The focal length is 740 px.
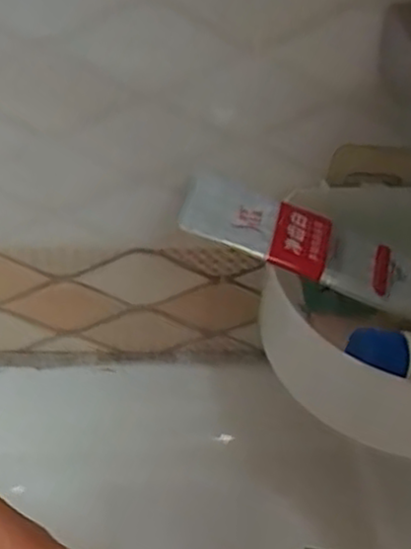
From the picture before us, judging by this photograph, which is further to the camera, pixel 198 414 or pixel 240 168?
pixel 198 414

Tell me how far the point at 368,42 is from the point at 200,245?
176mm

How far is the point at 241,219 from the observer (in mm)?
450

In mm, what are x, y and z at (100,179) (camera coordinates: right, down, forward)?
(-69, -61, 486)

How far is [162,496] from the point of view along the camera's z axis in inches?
22.55

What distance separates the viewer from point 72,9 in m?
0.413

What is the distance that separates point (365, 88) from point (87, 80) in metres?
0.165

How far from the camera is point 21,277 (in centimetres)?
54.5

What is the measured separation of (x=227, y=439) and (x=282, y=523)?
0.078m

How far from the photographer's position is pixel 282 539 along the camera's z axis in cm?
55.9

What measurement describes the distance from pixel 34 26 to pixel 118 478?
1.115ft

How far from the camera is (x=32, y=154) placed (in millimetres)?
473

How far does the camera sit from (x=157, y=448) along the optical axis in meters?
0.575

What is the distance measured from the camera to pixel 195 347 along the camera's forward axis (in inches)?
24.05

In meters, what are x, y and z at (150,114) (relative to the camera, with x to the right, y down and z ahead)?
(-0.034, -0.095, 0.456)

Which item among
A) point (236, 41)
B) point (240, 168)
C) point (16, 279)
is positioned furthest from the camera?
point (16, 279)

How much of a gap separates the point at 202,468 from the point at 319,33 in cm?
33.1

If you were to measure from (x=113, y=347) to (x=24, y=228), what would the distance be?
137 mm

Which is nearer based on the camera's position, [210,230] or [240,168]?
[210,230]

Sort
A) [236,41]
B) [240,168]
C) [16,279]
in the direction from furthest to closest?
1. [16,279]
2. [240,168]
3. [236,41]

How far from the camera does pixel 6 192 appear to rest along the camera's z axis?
1.619 feet

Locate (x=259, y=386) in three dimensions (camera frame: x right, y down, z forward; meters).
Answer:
(0.045, 0.094, 0.616)

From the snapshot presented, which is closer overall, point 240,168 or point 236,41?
point 236,41
